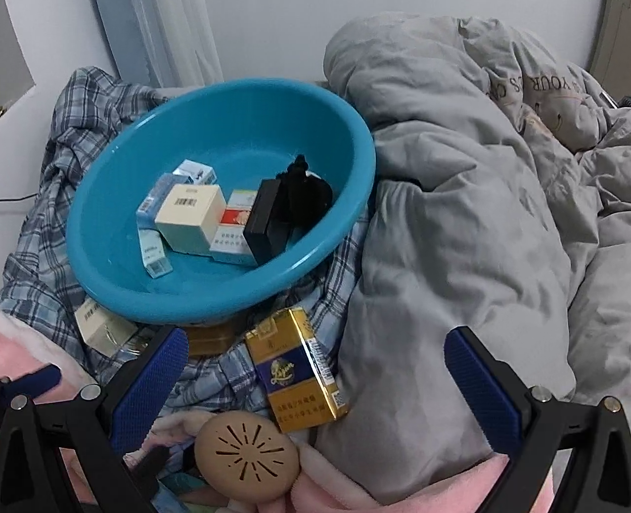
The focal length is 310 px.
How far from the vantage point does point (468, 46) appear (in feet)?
1.161

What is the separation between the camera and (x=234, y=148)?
415mm

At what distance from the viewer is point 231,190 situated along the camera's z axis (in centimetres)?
38.1

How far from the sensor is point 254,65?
123.1 cm

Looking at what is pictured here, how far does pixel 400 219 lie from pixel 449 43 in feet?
1.076

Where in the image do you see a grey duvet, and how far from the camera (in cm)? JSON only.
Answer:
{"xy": [514, 206], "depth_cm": 20.4}

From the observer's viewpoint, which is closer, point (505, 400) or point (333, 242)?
point (505, 400)

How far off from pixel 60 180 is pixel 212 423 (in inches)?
15.54

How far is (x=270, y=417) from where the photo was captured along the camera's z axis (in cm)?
22.9

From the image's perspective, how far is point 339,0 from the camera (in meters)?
0.955

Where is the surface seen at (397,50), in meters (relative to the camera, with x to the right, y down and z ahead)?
(0.103, -0.254, 0.305)

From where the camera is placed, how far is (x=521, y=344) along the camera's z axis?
154 millimetres

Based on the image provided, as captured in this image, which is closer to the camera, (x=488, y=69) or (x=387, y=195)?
(x=387, y=195)

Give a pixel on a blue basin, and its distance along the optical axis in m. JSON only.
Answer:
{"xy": [355, 166], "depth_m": 0.256}

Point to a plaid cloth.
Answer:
(34, 256)

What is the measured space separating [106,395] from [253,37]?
1.486m

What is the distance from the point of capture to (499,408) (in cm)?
7.0

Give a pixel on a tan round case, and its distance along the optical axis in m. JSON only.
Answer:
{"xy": [247, 458], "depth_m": 0.184}

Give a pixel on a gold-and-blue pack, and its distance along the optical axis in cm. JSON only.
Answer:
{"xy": [296, 369], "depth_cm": 20.2}

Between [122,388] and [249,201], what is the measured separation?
0.286 meters

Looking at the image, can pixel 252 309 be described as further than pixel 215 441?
Yes

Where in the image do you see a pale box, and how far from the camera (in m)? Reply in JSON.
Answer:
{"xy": [190, 218], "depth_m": 0.286}

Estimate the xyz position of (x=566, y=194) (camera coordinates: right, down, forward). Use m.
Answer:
(0.282, -0.064, 0.249)
